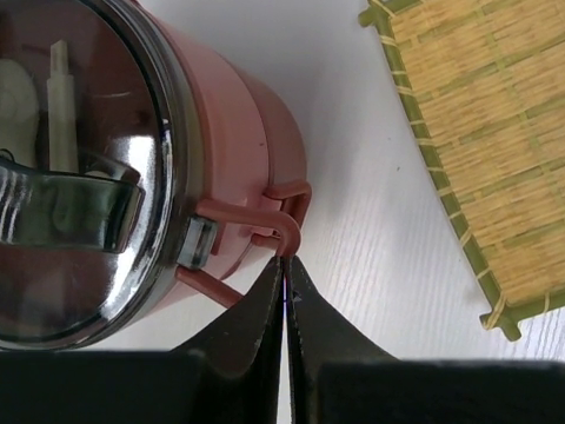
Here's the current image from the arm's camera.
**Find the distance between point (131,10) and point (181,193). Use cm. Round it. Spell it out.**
seven centimetres

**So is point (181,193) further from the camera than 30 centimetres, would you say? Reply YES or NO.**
NO

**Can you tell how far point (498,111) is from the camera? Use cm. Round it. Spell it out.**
twenty-eight centimetres

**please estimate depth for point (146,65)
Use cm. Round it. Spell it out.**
fifteen centimetres

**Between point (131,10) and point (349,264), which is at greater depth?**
point (349,264)

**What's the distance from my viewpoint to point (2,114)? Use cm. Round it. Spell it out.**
nineteen centimetres

